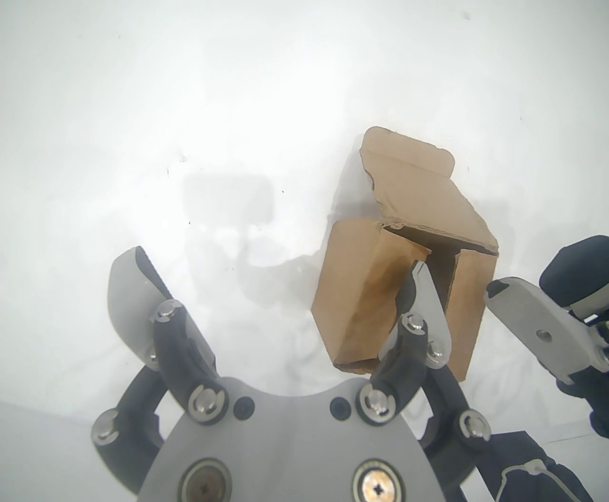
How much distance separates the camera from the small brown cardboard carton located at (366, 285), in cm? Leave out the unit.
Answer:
12.1
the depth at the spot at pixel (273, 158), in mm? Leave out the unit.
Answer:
183
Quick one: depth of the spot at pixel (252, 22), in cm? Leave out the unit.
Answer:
17.0
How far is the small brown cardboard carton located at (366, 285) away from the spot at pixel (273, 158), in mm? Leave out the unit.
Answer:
125
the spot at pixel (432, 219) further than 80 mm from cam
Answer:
Yes.
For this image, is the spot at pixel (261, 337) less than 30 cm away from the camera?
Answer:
Yes.
